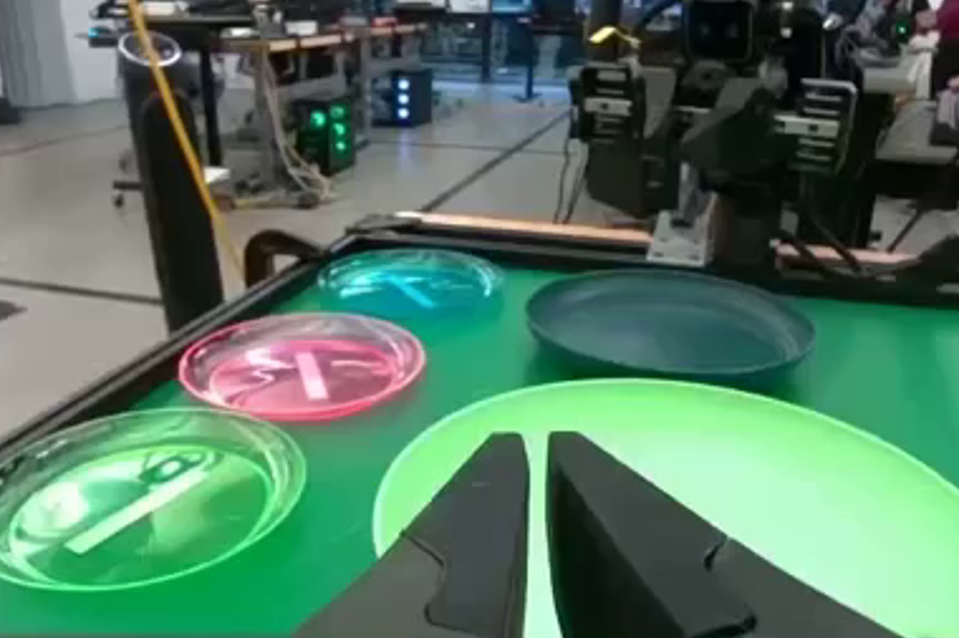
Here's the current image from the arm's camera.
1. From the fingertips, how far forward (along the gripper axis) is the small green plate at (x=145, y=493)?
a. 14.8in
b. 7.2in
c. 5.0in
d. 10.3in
d
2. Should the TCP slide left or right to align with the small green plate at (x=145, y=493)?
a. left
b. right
a
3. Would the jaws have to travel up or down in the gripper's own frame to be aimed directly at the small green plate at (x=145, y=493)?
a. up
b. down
b
